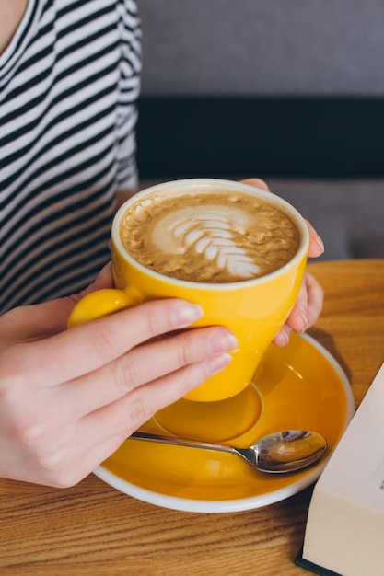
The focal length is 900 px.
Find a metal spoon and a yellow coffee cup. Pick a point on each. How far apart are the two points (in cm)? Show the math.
Metal spoon: at (262, 450), depth ~ 43.9 cm
Yellow coffee cup: at (215, 298), depth ~ 40.7 cm
Gap in the image plane ~ 7.9 cm
Depth gap = 43.9 - 40.7 = 3.2 cm
Straight-line distance = sqrt(gap in the image plane**2 + depth gap**2) = sqrt(7.9**2 + 3.2**2) = 8.5 cm
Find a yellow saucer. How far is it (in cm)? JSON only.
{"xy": [238, 424], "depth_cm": 46.6}
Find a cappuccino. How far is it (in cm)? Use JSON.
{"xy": [208, 235], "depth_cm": 45.5}
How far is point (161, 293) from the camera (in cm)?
41.4
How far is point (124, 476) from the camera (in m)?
0.424
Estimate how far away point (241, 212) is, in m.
0.481
